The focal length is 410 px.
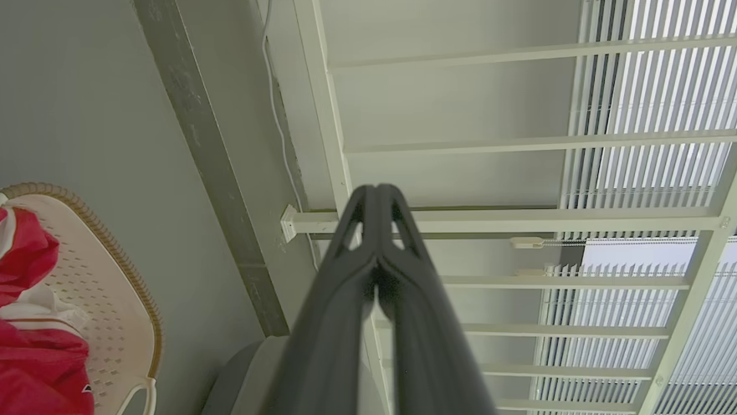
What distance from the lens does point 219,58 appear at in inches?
28.91

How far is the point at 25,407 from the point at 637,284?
1.221 metres

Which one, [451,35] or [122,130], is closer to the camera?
[122,130]

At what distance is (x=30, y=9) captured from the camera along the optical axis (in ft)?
1.488

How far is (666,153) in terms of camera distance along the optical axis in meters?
0.915

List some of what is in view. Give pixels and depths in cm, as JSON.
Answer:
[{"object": "white railing", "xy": [537, 141], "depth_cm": 82.2}]

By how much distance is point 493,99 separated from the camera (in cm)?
102.4

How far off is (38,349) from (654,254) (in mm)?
1241

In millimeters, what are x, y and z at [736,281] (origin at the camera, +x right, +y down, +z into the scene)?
(1035, 210, 1147)

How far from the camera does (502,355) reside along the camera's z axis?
1.344m

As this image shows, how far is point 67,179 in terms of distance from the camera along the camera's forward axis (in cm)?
51.3

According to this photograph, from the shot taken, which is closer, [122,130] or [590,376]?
[122,130]

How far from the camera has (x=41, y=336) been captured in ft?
1.418

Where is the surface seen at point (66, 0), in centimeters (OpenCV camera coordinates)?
(-39.8, -27.2, 49.9)

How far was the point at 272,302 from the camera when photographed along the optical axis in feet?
3.310

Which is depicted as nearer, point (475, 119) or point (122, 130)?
point (122, 130)

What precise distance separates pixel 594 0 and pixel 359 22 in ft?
1.651

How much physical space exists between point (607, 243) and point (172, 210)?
101.2 centimetres
